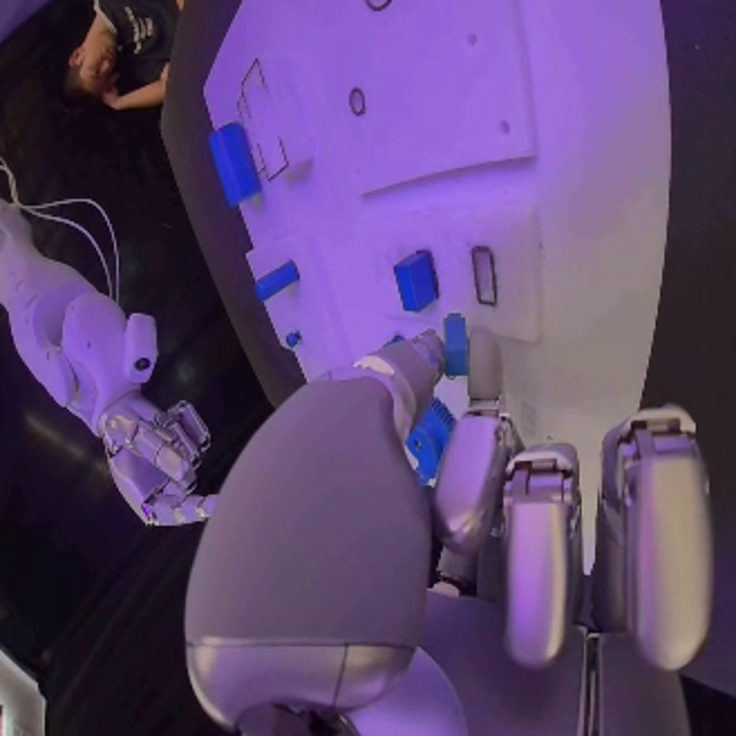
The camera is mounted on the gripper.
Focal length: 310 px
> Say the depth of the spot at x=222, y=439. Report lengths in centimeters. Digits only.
112.5
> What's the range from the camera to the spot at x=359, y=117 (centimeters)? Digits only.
15.3
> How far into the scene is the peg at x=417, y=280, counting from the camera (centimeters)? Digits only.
15.7
